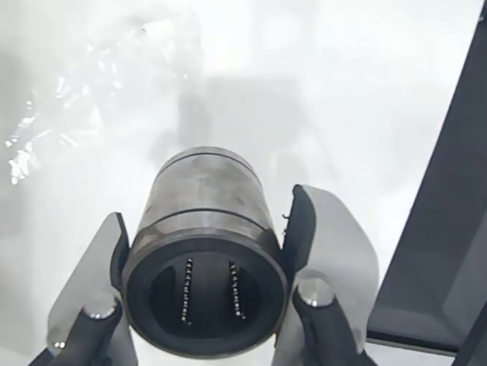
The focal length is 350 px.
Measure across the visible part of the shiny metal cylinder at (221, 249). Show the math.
True size ≈ 4.4 cm
Opposite edges: (123, 271), (276, 237)
Apparent size = sqrt((276 - 123)^2 + (271 - 237)^2) = 157 px
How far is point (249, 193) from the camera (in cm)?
11.5
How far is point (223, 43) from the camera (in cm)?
18.6
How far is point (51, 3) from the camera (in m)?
0.185
